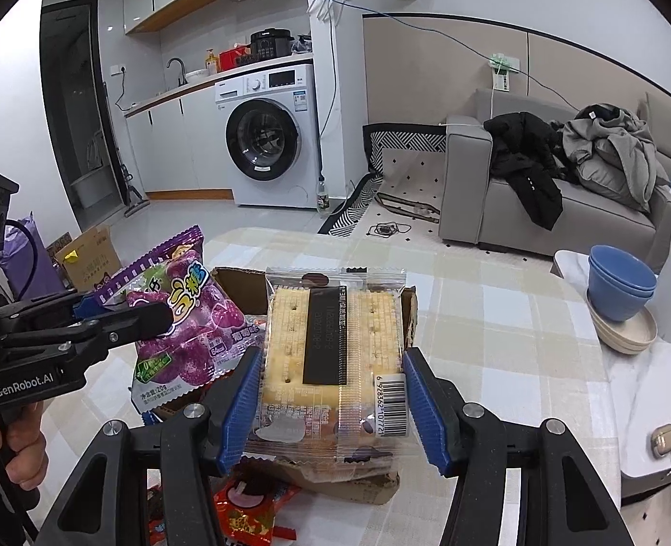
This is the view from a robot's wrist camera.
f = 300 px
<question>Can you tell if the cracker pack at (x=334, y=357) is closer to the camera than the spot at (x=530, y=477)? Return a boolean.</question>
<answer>false</answer>
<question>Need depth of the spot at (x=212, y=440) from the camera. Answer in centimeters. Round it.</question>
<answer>Maybe 7 cm.</answer>
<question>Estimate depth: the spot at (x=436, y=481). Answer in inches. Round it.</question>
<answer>Maybe 8 in.</answer>
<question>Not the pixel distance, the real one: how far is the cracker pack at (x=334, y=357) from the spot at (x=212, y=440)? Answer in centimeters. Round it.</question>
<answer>Approximately 6 cm.</answer>
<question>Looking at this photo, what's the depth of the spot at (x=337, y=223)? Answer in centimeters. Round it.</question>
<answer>About 174 cm.</answer>
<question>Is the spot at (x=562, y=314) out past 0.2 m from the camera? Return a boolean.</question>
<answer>true</answer>
